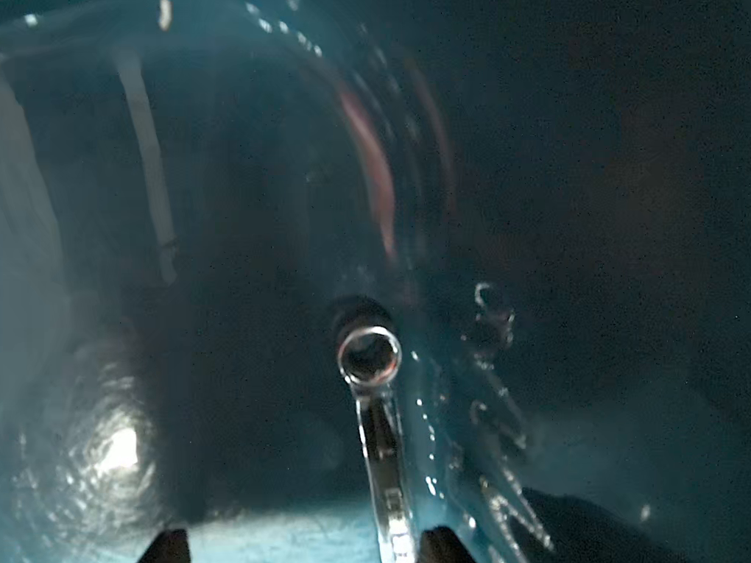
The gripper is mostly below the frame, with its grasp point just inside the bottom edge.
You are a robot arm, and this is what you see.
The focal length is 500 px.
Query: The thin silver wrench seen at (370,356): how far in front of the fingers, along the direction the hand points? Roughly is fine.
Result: 0.02 meters.
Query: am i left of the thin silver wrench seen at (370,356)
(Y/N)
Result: Y.
